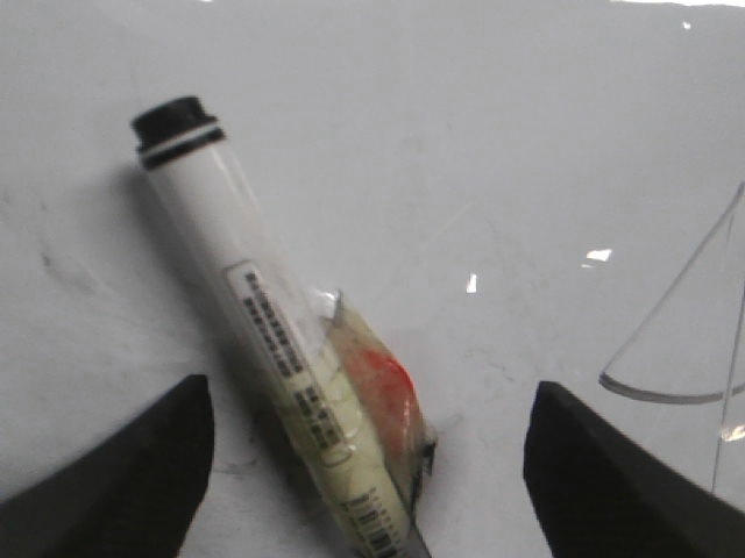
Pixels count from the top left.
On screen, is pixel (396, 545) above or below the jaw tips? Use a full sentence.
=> Pixel (396, 545) appears below the jaw tips in the camera image.
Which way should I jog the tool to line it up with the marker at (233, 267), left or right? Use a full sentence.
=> Relative to my fingers, the marker at (233, 267) is on my left.
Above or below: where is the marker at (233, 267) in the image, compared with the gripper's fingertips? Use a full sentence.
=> The marker at (233, 267) appears above the gripper's fingertips in the image.
